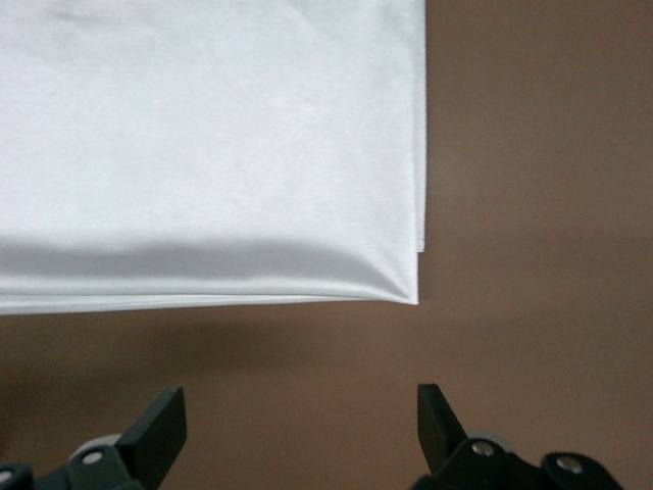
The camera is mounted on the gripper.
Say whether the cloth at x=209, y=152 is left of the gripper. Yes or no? Yes
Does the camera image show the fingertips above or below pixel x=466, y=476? Above
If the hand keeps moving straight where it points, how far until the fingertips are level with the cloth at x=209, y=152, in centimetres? 14.1cm
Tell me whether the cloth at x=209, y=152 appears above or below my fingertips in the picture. Above
